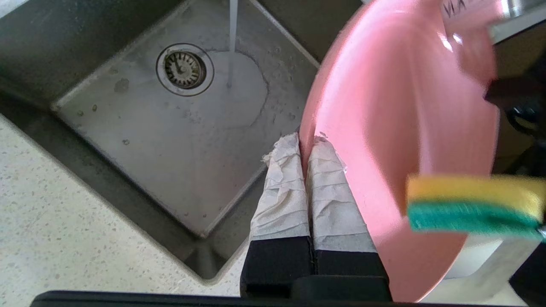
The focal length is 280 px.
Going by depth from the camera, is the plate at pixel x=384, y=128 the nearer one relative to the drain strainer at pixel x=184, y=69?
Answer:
Yes
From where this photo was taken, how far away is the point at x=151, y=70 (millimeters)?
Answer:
578 mm
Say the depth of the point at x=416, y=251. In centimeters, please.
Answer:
22.2 cm
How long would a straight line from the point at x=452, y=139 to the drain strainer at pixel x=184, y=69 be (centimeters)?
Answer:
52.7 cm
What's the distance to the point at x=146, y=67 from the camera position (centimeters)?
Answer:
57.6 cm
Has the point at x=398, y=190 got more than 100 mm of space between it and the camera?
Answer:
Yes
